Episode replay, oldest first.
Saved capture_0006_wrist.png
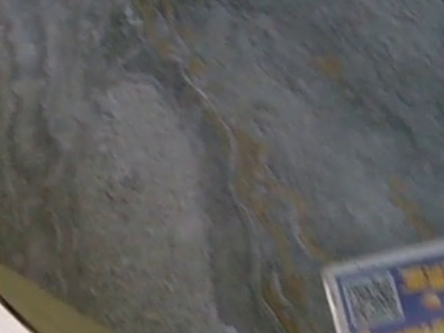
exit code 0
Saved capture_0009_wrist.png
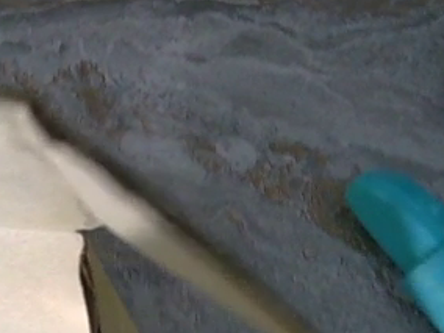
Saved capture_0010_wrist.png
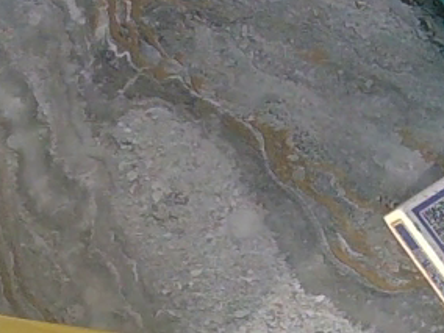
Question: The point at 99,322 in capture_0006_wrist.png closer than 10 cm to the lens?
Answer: No

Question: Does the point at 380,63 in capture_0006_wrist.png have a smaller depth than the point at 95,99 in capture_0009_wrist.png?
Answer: Yes

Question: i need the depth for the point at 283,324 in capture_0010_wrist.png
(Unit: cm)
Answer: 23.1 cm

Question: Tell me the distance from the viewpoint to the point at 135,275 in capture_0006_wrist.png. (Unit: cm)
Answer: 22.6 cm

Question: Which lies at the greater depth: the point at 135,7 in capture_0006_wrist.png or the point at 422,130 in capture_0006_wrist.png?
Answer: The point at 135,7 in capture_0006_wrist.png

